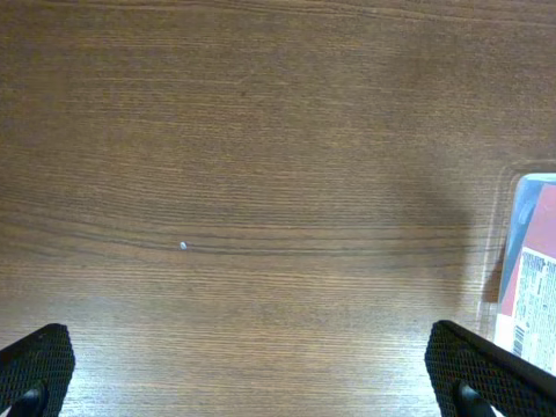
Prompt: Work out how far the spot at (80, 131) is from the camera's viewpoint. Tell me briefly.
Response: The camera sees the spot at (80, 131) at a depth of 0.253 meters.

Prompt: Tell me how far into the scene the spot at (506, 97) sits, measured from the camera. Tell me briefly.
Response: The spot at (506, 97) appears at a camera distance of 0.269 meters.

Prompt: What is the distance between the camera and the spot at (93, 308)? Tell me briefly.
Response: The spot at (93, 308) appears at a camera distance of 0.273 meters.

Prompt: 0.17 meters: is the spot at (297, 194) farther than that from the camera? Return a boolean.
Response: true

